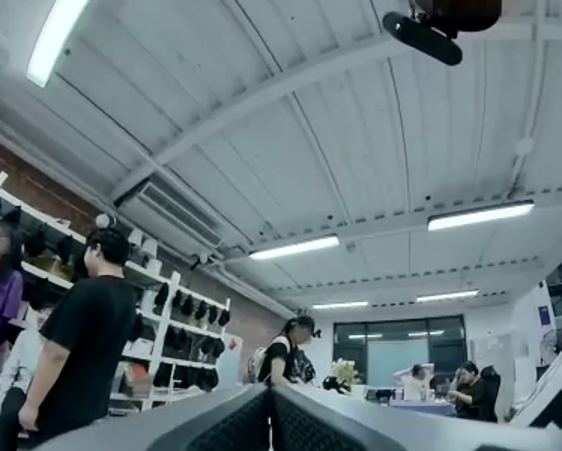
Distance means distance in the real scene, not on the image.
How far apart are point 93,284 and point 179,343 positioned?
5.884 feet

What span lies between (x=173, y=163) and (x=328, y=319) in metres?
4.751

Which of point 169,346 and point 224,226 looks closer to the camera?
point 169,346

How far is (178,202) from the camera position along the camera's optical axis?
2.515m

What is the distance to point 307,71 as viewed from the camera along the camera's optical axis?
139.1 centimetres

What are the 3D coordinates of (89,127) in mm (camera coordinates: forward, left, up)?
(1871, 1905, 1105)

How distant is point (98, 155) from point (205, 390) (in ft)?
10.408

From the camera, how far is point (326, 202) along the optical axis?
2693mm

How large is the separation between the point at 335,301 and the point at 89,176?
493.7 centimetres

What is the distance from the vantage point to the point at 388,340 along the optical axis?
4.621 meters

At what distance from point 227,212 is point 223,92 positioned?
1570 millimetres

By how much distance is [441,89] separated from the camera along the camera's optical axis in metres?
1.507

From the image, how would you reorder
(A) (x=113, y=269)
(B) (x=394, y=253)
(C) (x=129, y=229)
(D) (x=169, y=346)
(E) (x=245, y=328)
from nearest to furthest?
1. (A) (x=113, y=269)
2. (D) (x=169, y=346)
3. (C) (x=129, y=229)
4. (B) (x=394, y=253)
5. (E) (x=245, y=328)

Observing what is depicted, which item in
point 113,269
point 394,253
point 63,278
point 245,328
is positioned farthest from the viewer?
point 245,328

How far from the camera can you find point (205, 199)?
279.0cm

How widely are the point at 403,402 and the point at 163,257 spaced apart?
3.810 m

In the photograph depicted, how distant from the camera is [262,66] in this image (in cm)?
156.6

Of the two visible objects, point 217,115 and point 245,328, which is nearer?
point 217,115

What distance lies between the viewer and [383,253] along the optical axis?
11.398ft

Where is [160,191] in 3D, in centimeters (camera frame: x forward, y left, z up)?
(234.2, 131.4, 41.0)

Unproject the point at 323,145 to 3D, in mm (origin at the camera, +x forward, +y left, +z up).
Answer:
(2089, -391, 744)

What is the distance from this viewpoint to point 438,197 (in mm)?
2403

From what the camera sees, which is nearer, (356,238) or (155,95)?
(155,95)
